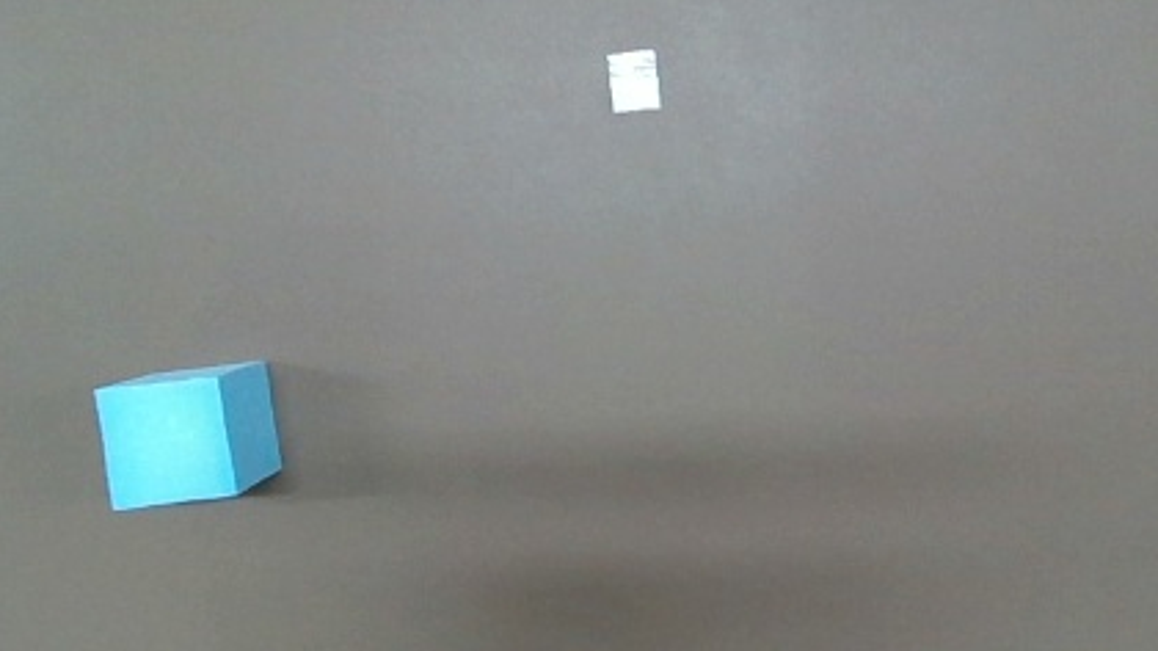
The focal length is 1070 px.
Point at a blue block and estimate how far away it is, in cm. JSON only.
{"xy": [188, 437], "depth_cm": 50.0}
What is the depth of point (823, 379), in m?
0.558
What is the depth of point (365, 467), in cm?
56.8
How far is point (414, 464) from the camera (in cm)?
56.7
